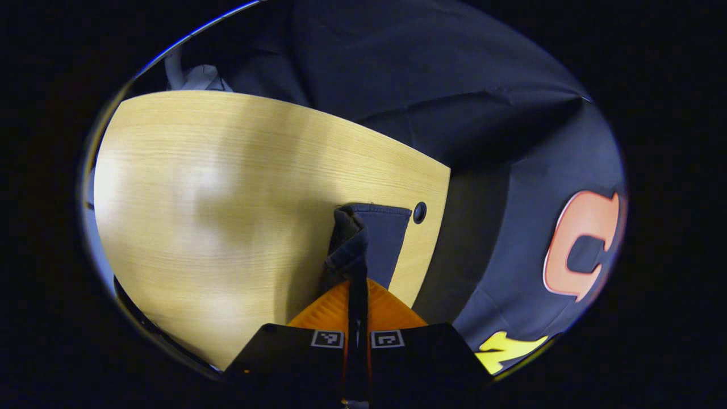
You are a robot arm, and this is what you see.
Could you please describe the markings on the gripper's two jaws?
Each jaw has a small black-and-white square-patterned marker on it.

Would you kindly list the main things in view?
Wooden tabletop, dark folded cloth, gripper, black fabric backdrop, orange-red letter, yellow shape

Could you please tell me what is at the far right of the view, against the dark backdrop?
It is a reddish-orange shape that looks like the letter C.

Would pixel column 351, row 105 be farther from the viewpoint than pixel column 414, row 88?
Yes.

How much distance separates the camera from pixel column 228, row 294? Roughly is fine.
Approximately 189 millimeters.

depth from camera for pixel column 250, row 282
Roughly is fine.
Approximately 213 millimeters.

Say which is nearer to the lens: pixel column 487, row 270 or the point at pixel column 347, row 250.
The point at pixel column 347, row 250.

